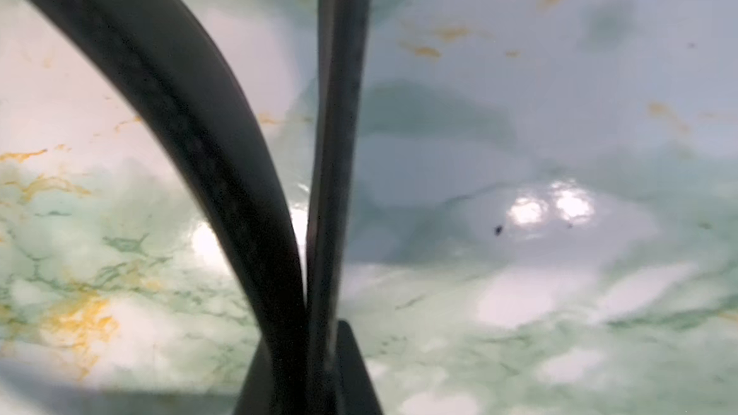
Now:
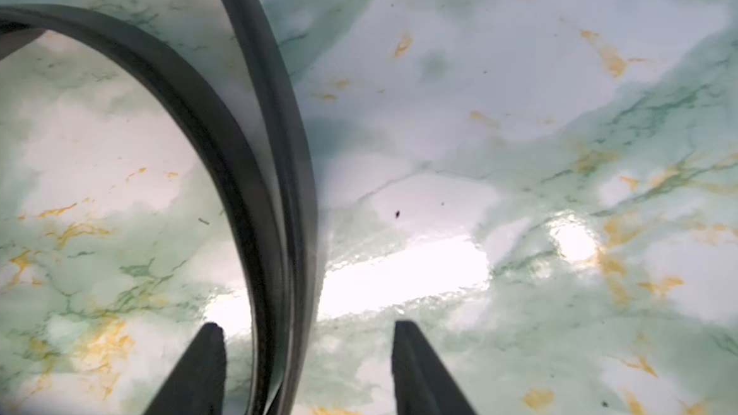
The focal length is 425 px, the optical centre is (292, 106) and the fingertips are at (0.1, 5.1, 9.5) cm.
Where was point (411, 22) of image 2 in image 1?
out of view
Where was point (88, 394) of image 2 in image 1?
[61, 371]
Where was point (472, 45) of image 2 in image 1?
out of view
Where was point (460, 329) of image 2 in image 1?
[553, 382]
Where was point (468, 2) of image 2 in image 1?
out of view
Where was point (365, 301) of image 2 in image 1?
[426, 329]
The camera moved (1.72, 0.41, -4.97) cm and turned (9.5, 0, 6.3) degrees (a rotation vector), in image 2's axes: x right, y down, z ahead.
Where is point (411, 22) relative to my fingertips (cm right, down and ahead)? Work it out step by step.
In image 1: out of view, so can't triangulate
Depth by eye ≈ 13.8 cm
Right of the camera ≈ 3.8 cm
Down from the camera ≈ -2.5 cm
From the fingertips = (right, down, depth) − fingertips = (3.8, -2.5, 13.8) − (0.1, 5.1, 9.5) = (3.7, -7.6, 4.3) cm
Is that point where the fingertips would close? no
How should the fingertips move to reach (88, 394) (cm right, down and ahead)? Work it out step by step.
In image 1: (61, 371)
Lens distortion: small
With the camera's turn undone = (61, 371) rotated by (-9.5, 0, -6.3) degrees = (68, 510)
Parallax in y = 510 − 394 = 116 px
Pixels from centre = 510 − 106 = 404 px
Depth = (focal length × move down − pixels from centre × move ahead) / parallax = (425 × 0.41 − 404 × (-4.97)) / 116 = (174.25 − (-2007.88)) / 116 = 2182.13 / 116 = 18.8 cm
Right of the camera ≈ -9.1 cm
Down from the camera ≈ 12.0 cm
From the fingertips = (right, down, depth) − fingertips = (-9.1, 12.0, 18.8) − (0.1, 5.1, 9.5) = (-9.2, 6.9, 9.3) cm
Is that point where the fingertips would close? no
